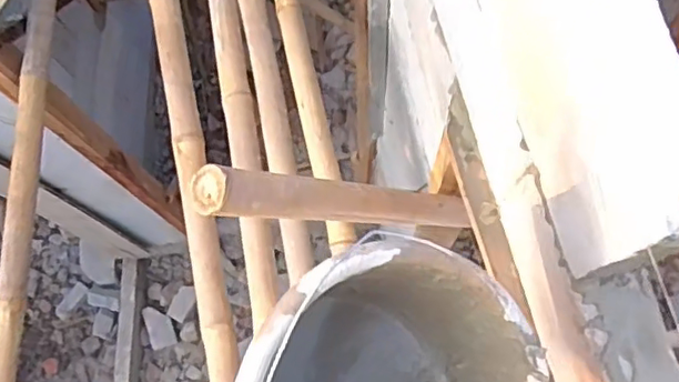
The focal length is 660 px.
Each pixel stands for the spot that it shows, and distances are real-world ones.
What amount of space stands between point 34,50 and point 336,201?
99.0 cm

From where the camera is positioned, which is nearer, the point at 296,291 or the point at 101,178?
the point at 296,291

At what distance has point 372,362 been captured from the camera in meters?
0.636

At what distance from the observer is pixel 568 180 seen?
621 mm

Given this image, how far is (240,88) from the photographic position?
138.0 cm

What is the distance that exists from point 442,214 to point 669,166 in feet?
1.975

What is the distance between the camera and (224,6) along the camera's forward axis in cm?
142.8

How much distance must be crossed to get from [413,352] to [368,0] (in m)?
1.039

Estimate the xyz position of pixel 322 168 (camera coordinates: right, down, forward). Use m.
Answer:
(-0.035, -0.046, 1.330)

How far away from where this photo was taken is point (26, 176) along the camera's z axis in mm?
1446

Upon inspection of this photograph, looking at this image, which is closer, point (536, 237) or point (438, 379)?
point (438, 379)

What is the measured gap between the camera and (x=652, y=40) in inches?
21.23

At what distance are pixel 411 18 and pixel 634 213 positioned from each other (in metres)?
0.778

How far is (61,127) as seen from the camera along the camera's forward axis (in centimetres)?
185.6

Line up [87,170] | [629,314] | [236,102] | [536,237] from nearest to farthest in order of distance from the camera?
[629,314], [536,237], [236,102], [87,170]

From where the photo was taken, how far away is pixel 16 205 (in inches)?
56.07

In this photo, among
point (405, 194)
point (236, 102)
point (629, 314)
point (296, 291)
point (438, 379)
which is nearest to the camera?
point (296, 291)

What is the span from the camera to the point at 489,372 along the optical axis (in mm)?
578

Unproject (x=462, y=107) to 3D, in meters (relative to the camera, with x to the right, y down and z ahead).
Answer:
(0.183, -0.125, 0.983)

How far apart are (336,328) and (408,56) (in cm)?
84.3

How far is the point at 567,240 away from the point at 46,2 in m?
1.435

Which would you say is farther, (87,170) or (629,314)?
(87,170)

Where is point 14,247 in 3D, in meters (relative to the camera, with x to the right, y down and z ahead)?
(-0.684, 0.118, 1.391)
